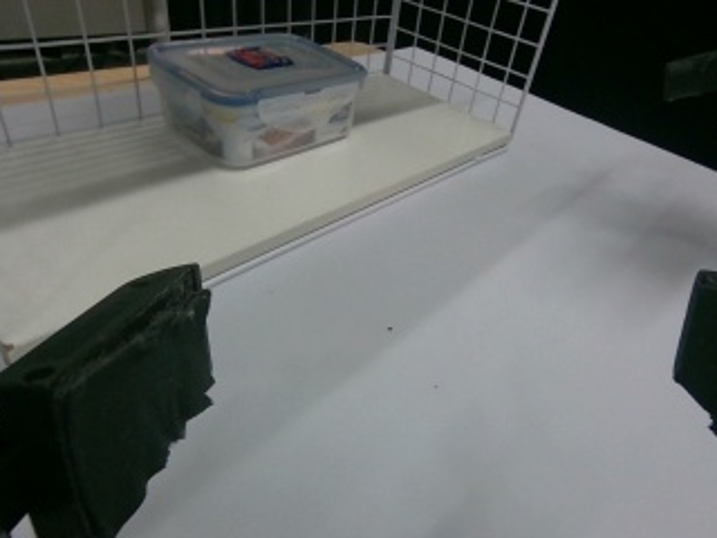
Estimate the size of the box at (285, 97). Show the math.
Actual size ≈ 12.3 cm
Edges: (164, 108), (356, 92)
Size in the image = sqrt((356 - 164)^2 + (108 - 92)^2) = 193 px
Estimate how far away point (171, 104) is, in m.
0.300
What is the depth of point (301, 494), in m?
0.171
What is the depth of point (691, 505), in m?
0.195
